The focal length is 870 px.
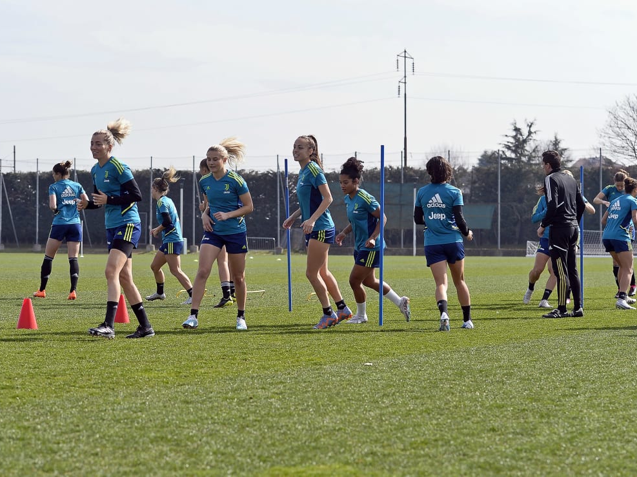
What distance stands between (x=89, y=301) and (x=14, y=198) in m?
45.3

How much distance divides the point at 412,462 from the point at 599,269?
24.0 meters

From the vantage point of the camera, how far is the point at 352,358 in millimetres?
6571

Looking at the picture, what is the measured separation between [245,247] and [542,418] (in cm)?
461

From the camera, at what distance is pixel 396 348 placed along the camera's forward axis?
23.5ft

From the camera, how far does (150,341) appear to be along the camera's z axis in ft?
24.7

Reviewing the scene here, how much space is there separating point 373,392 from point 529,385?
1016 mm

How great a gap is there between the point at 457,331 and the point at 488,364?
2.35 meters

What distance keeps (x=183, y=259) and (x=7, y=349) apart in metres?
27.7

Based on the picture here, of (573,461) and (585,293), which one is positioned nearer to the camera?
(573,461)

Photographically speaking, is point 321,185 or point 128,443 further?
point 321,185

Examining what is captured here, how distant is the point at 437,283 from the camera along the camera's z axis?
28.9 feet

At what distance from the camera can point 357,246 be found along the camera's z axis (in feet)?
30.5

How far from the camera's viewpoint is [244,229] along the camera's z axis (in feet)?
27.5

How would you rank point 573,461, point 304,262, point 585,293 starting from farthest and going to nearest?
1. point 304,262
2. point 585,293
3. point 573,461

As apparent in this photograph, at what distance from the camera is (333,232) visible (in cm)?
867

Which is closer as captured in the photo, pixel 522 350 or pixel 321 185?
pixel 522 350

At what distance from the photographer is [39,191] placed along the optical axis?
54.2m

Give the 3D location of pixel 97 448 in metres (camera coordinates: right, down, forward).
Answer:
(-0.93, 0.89, 3.70)

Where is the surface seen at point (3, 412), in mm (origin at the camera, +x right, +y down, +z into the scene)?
(-1599, 883, 4461)

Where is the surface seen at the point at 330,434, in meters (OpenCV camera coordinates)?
(0.05, 0.90, 3.99)

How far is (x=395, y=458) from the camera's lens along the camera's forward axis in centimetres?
359

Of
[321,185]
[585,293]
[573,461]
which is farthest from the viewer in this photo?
[585,293]
